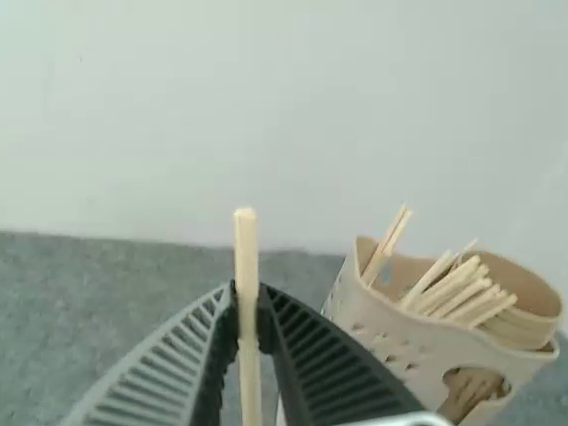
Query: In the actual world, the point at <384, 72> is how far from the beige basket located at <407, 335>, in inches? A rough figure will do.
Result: 13 inches
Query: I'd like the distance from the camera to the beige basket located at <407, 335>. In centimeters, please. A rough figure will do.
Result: 30 centimeters
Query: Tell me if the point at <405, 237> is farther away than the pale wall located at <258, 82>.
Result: yes
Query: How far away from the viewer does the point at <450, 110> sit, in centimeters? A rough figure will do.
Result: 58 centimeters
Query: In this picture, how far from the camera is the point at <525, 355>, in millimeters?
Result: 298 millimeters
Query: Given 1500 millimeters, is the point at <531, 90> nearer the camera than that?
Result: yes
